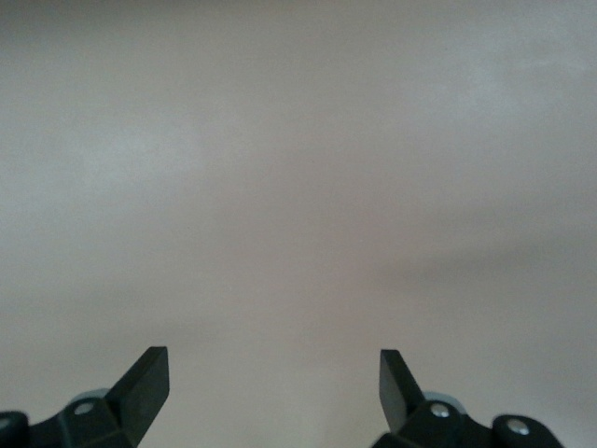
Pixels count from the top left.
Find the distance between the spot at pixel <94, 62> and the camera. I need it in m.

Roughly 0.527 m.

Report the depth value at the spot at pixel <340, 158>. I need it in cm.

That's 53.7 cm.

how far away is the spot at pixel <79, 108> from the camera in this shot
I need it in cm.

Around 53.8 cm.

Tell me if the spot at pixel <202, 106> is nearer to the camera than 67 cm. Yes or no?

Yes

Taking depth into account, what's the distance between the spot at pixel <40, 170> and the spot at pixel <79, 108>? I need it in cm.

approx 11.6 cm

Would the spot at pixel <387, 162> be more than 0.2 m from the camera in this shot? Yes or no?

Yes

